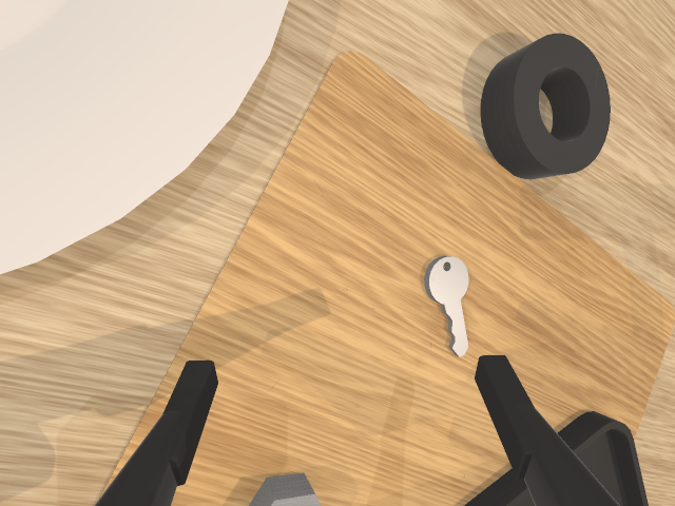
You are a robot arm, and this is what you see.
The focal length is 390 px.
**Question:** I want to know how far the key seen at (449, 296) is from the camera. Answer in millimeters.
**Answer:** approx. 169 mm

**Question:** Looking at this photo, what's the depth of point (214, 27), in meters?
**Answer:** approx. 0.119 m

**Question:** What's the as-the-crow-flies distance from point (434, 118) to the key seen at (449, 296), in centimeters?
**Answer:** approx. 7.7 cm

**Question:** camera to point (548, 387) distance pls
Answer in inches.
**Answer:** approx. 7.9 in

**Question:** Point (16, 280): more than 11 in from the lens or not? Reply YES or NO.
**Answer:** NO

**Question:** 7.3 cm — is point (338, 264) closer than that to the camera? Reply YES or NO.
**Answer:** NO

